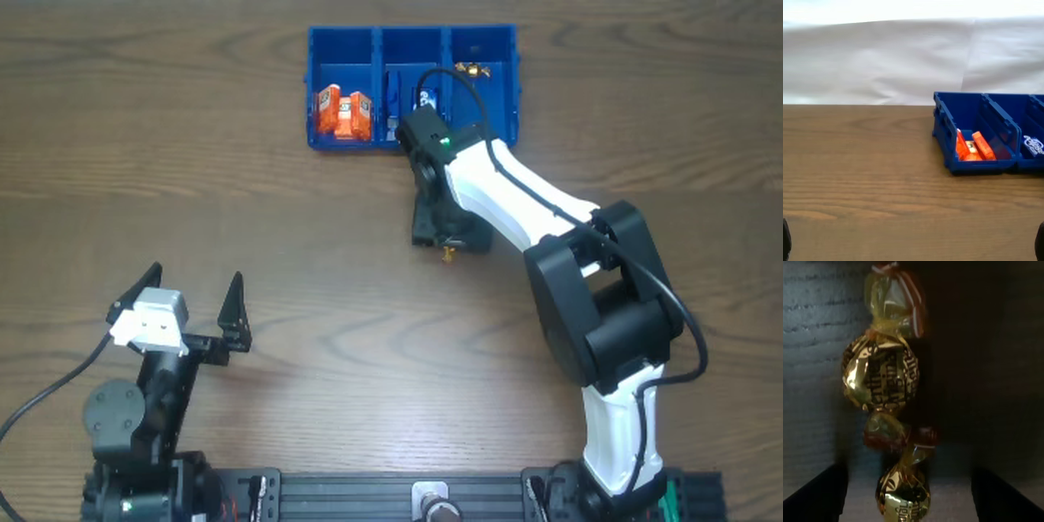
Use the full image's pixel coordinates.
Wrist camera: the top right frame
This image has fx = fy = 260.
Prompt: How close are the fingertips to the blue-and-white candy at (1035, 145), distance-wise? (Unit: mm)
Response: approx. 411 mm

